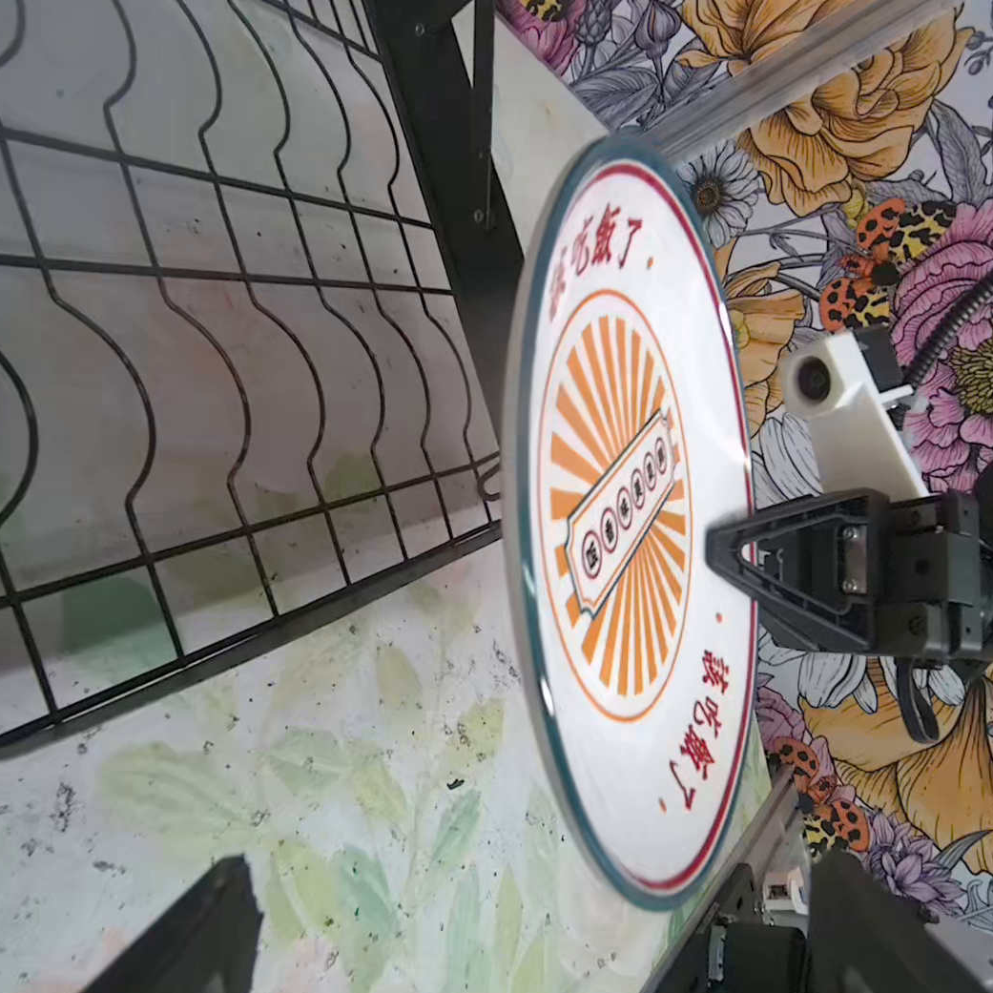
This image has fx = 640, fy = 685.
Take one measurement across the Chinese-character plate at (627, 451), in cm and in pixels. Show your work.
True size ~ 17.7 cm
Edges: (618, 137), (638, 902)
Size in the image = sqrt((638 - 618)**2 + (902 - 137)**2) = 765 px
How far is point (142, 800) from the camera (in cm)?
20.6
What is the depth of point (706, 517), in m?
0.260
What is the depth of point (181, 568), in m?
0.231
